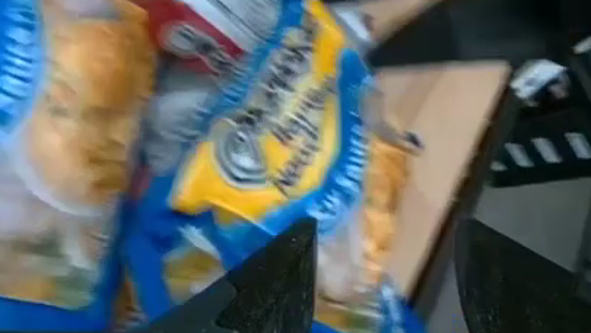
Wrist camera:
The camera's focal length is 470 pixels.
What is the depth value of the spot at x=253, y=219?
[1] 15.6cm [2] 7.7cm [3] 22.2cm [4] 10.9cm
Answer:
1
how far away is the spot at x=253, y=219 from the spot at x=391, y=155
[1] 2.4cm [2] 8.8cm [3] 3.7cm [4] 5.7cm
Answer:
2
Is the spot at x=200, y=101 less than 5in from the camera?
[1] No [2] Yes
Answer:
1
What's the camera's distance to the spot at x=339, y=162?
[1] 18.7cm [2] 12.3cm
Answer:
1
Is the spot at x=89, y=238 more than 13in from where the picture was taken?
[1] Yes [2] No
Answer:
2
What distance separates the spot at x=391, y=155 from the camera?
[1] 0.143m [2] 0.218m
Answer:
2
